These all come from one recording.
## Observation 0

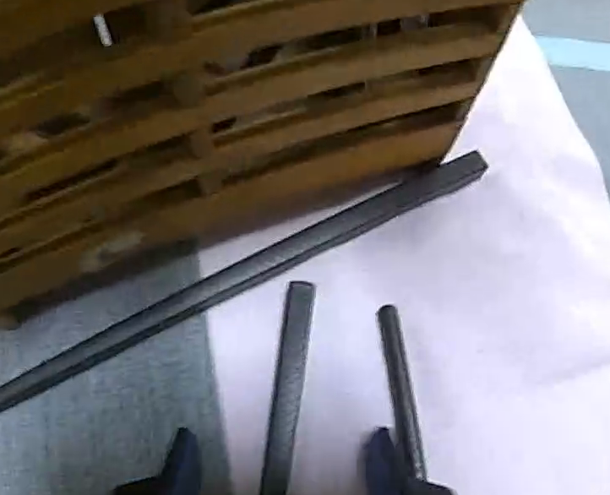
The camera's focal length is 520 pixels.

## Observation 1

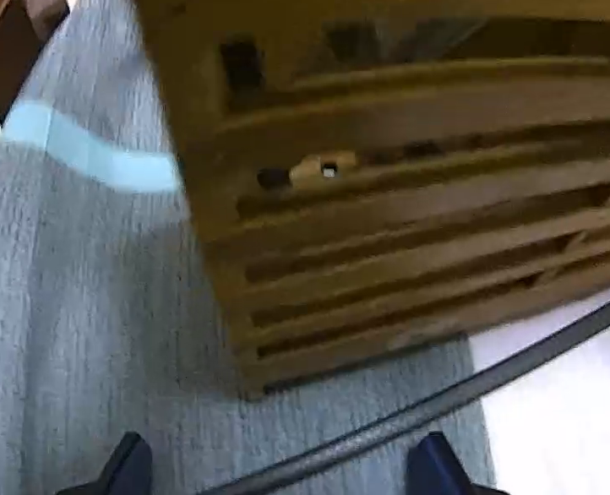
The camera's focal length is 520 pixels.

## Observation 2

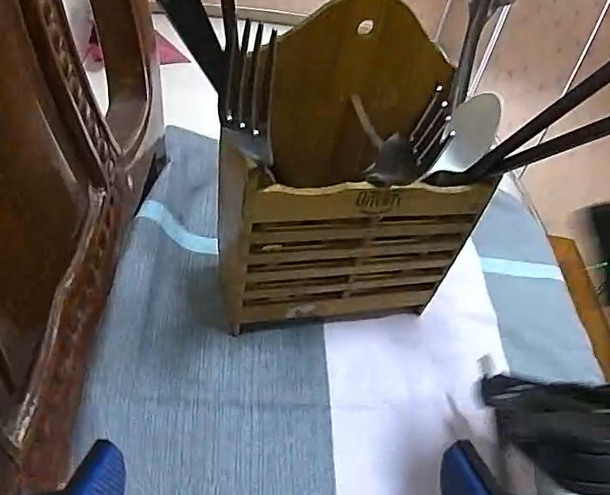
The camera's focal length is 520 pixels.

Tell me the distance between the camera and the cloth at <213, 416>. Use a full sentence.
The estimated depth of the cloth at <213, 416> from the camera is 27.5 centimetres.
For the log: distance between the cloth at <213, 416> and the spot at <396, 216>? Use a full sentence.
Going straight from the cloth at <213, 416> to the spot at <396, 216> covers 14.7 centimetres.
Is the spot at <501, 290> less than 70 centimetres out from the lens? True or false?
True
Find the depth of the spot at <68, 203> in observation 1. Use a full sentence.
As far as I can tell, the spot at <68, 203> in observation 1 is 14.4 centimetres from the camera.
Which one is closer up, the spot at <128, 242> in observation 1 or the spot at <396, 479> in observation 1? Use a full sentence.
Between the spot at <128, 242> in observation 1 and the spot at <396, 479> in observation 1, the one closer to the camera is the spot at <396, 479> in observation 1.
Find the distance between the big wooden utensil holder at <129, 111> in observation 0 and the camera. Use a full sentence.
The estimated depth of the big wooden utensil holder at <129, 111> in observation 0 from the camera is 8.4 centimetres.
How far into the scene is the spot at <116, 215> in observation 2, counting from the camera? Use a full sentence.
From the lens, the spot at <116, 215> in observation 2 is about 26.9 centimetres away.
